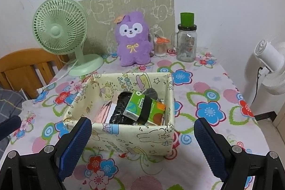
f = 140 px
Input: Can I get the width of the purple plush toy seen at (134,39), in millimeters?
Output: 128 mm
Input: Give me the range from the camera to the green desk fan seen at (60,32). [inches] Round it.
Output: 16 in
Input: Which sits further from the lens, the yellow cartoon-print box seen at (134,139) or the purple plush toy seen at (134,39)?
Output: The purple plush toy
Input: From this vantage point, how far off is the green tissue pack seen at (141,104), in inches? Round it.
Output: 11 in
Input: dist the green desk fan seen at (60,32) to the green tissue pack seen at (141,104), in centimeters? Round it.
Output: 36 cm
